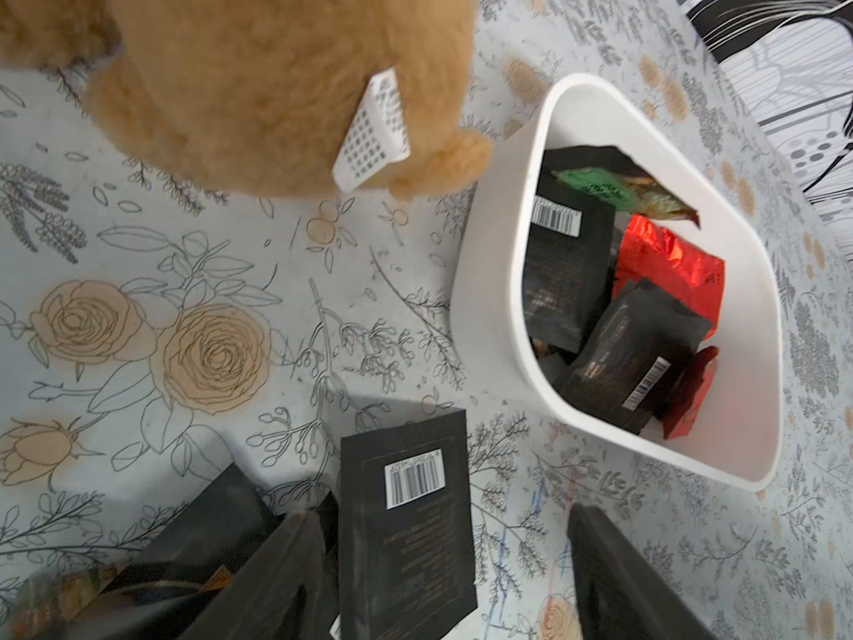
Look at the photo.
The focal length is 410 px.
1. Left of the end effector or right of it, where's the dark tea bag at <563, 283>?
right
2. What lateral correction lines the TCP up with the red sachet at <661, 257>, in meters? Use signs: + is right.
0.137
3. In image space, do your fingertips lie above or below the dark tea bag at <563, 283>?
below
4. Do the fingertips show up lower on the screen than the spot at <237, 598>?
no
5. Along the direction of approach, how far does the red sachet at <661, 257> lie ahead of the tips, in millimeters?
171
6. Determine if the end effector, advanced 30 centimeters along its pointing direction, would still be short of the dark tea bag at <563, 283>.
no
